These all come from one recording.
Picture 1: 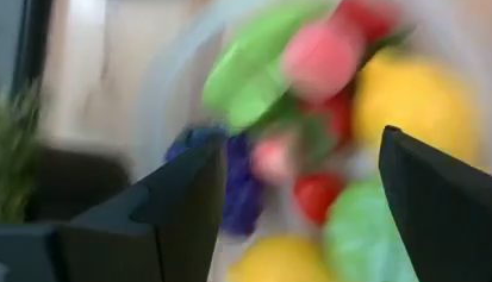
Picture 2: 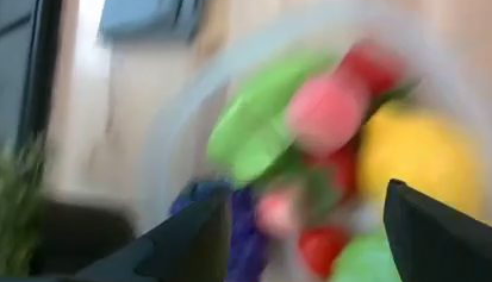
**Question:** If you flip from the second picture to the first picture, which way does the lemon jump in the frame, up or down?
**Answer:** Up.

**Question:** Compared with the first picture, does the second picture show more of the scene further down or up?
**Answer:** Up.

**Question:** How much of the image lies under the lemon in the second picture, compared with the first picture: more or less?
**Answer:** Less.

